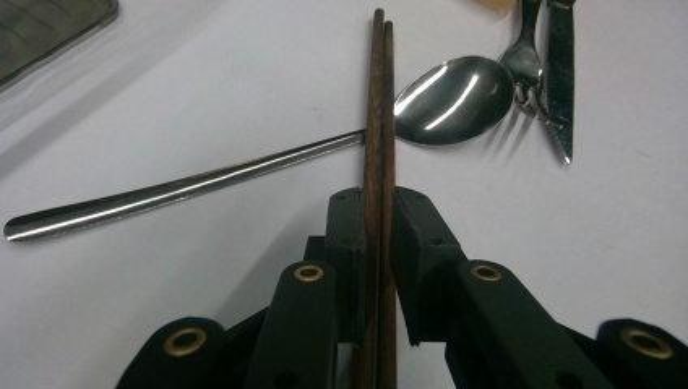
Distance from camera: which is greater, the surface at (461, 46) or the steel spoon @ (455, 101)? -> The surface at (461, 46).
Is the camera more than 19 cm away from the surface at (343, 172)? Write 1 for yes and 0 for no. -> 0
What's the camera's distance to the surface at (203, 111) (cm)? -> About 14.2 cm.
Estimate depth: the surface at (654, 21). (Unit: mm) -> About 207 mm.
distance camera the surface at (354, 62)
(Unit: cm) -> About 16.3 cm.
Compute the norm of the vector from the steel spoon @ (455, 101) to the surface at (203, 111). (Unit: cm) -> About 10.0 cm.
